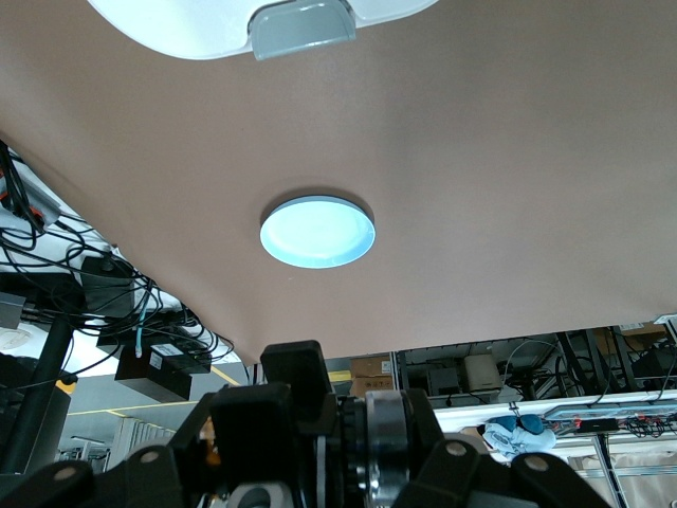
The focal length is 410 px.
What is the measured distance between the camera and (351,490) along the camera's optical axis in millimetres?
141

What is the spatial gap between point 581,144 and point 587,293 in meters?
0.516

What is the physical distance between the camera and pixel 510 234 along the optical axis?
0.714m

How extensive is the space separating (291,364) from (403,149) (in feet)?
1.386

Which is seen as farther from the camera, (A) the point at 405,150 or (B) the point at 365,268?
(B) the point at 365,268

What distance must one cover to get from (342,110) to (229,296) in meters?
0.523

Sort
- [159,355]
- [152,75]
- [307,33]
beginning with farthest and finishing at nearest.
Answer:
1. [159,355]
2. [152,75]
3. [307,33]

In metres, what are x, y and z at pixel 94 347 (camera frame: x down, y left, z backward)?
(0.222, 0.595, -0.982)

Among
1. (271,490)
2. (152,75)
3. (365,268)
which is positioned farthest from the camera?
(365,268)

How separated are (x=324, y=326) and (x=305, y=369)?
0.845m

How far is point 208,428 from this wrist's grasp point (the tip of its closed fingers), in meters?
0.042

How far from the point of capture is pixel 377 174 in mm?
576

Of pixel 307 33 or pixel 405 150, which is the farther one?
pixel 405 150

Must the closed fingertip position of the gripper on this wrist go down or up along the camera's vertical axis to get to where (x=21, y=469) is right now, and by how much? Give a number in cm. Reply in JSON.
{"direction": "down", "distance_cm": 31.5}

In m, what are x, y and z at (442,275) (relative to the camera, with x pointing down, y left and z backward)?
(0.041, -0.207, -0.830)

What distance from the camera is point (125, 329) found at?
84.9cm

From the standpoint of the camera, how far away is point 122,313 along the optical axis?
83.9cm

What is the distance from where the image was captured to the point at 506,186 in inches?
23.96

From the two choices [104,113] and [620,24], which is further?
[104,113]

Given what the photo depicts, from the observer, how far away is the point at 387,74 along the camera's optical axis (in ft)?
1.463

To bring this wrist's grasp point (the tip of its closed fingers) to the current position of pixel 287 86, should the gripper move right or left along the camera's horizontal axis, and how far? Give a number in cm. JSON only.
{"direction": "left", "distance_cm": 4.8}

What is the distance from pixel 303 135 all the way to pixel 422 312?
0.599 meters

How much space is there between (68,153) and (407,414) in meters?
0.565

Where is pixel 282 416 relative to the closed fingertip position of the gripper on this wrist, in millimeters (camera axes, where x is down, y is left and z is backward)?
(-7, 8, 30)

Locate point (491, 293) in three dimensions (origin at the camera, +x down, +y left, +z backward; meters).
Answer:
(0.084, -0.334, -0.905)

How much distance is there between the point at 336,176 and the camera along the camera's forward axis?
576mm

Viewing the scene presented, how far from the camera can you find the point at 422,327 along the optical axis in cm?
105.7
